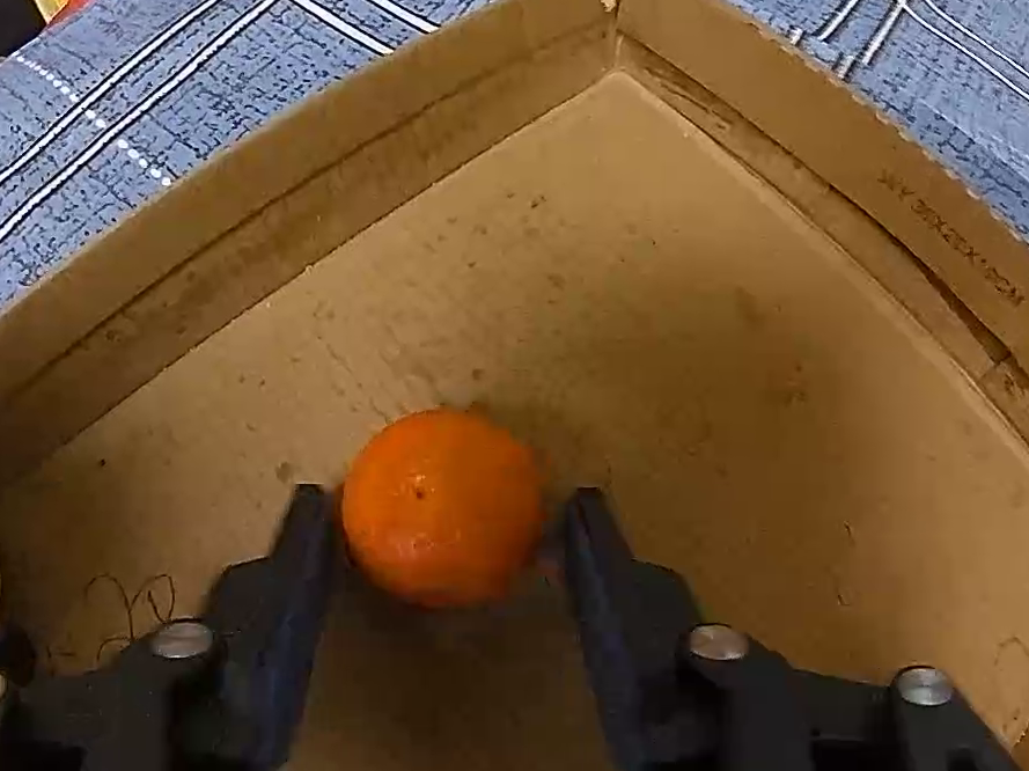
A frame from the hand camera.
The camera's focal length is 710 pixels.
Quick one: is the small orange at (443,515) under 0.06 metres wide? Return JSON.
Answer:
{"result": true}
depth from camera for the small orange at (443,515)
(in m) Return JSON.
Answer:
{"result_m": 0.105}
